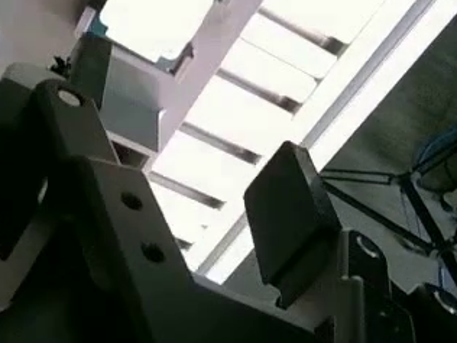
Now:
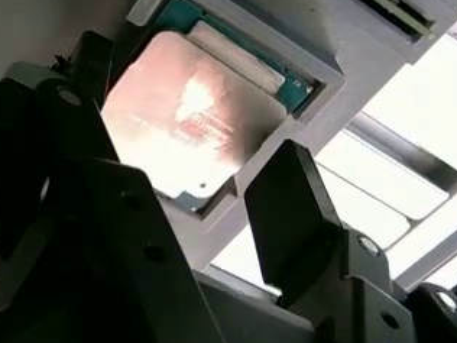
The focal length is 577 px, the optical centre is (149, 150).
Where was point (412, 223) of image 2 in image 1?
[317, 81]
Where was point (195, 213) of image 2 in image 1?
[169, 72]
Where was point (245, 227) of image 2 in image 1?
[205, 88]
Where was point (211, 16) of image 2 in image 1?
out of view
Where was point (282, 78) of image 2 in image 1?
out of view
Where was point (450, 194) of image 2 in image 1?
[337, 57]
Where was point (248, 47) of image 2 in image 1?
out of view
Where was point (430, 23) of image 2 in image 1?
out of view
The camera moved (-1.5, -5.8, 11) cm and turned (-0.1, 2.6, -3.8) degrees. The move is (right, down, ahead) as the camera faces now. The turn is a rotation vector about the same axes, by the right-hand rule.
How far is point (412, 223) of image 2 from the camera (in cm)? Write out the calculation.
Match in image 1: (317, 81)
Lens distortion: small
With the camera's turn undone = (317, 81) rotated by (0.1, -2.6, 3.8) degrees = (293, 91)
Disparity in y = 91 − 223 = -132 px
Pixels from centre = 91 − 150 = -59 px
Depth = (focal length × move down − pixels from centre × move ahead) ÷ disparity = (577 × (-5.8) − (-59) × 11) ÷ (-132) = (-3346.6 − (-649)) ÷ (-132) = -2697.6 ÷ (-132) = 20.4 cm
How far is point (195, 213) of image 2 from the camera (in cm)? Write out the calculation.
Match in image 1: (169, 72)
Lens distortion: small
With the camera's turn undone = (169, 72) rotated by (0.1, -2.6, 3.8) degrees = (148, 72)
Disparity in y = 72 − 213 = -141 px
Pixels from centre = 72 − 150 = -78 px
Depth = (focal length × move down − pixels from centre × move ahead) ÷ disparity = (577 × (-5.8) − (-78) × 11) ÷ (-141) = (-3346.6 − (-858)) ÷ (-141) = -2488.6 ÷ (-141) = 17.6 cm
